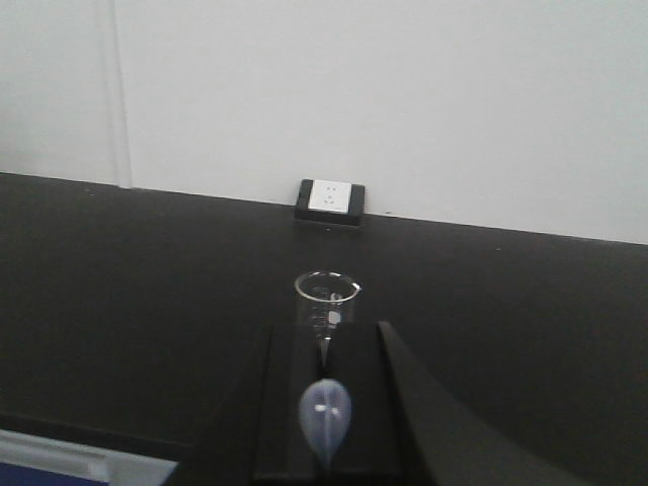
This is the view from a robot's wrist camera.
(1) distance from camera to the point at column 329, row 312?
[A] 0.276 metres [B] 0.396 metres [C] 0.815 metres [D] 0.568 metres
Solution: [D]
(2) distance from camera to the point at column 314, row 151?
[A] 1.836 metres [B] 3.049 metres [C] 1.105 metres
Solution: [C]
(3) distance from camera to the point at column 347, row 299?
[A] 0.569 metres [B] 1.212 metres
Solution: [A]
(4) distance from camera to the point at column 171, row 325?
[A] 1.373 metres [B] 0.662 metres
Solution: [B]
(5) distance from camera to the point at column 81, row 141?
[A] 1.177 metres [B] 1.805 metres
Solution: [A]
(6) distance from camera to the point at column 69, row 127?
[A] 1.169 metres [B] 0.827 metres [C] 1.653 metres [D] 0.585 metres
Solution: [A]
